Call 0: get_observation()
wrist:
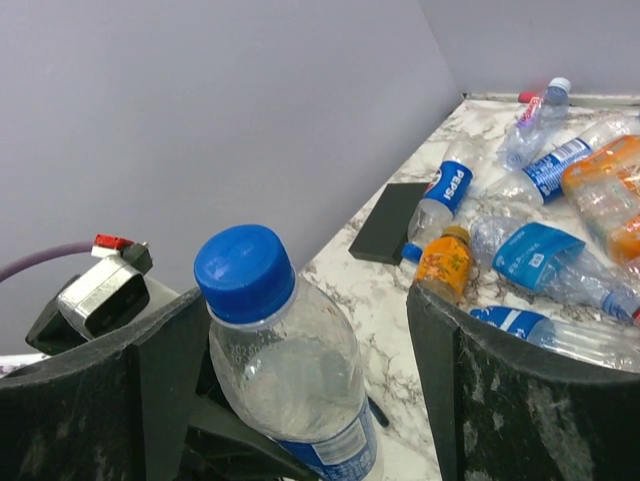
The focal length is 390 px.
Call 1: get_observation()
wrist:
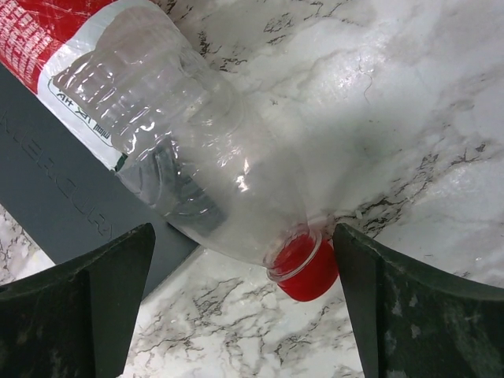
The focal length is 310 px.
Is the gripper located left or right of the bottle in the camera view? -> right
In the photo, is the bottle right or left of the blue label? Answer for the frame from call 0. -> left
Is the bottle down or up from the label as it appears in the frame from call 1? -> down
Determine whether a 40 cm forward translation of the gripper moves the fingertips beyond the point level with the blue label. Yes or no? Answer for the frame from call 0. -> yes
